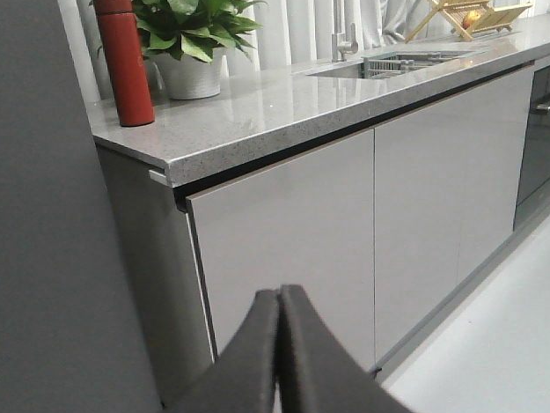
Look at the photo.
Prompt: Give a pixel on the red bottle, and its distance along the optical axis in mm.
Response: (x=124, y=59), 787 mm

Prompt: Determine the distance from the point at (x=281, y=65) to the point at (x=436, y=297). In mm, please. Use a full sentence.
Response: As the crow flies, the point at (x=281, y=65) to the point at (x=436, y=297) is 969 mm.

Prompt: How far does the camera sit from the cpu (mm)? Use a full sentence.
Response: I don't see any cpu in this image.

